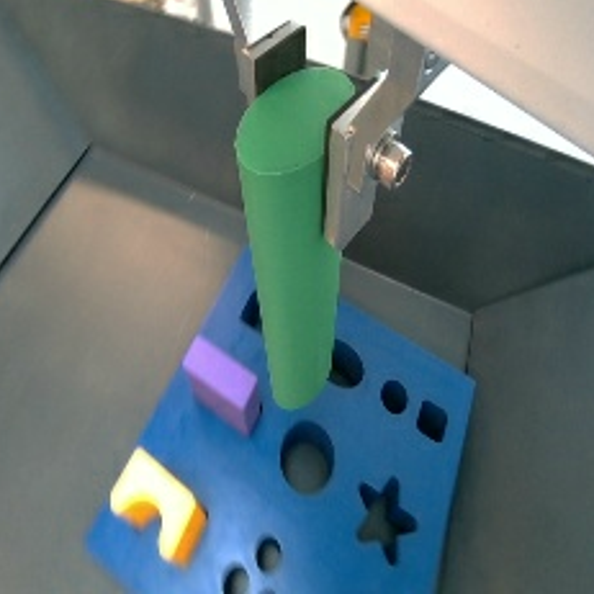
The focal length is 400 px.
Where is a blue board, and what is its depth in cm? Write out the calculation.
Location: (392, 443)
Edges: (160, 405), (441, 555)
Size in the image = sqrt((441 - 160)**2 + (555 - 405)**2) = 319 px
Physical size ~ 23.1 cm
Depth = focal length * physical size / size in the image = 400 * 23.1 / 319 = 29.0 cm
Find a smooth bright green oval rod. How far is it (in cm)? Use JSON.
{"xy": [281, 137], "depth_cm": 12.4}
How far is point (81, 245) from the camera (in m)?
0.452
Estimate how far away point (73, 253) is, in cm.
44.8
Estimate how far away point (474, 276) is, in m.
0.405
